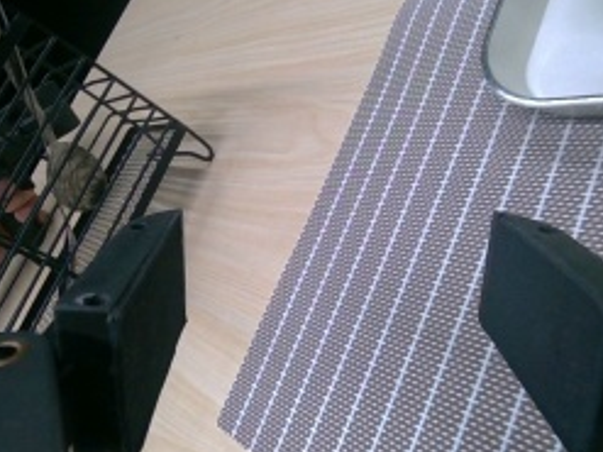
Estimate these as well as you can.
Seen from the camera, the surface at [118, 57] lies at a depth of 583 mm.
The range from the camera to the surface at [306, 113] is 280 mm.
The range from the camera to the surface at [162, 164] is 301 mm.
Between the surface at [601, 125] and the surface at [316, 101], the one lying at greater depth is the surface at [316, 101].
